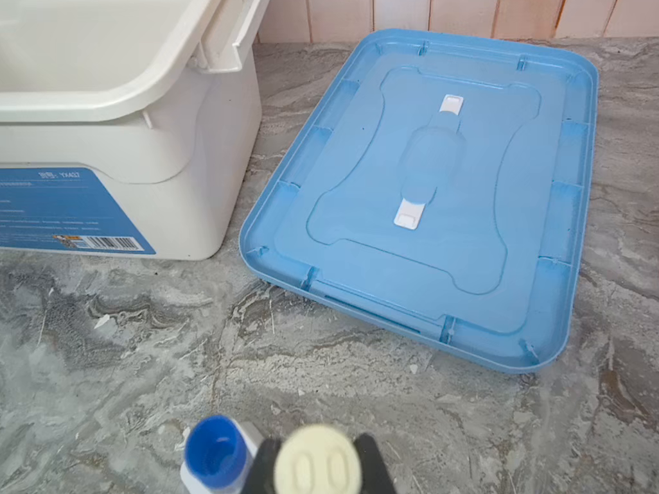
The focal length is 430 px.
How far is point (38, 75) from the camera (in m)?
0.477
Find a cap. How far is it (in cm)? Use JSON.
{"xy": [316, 472], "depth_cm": 7.4}
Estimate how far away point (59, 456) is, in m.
0.282
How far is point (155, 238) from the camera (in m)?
0.330
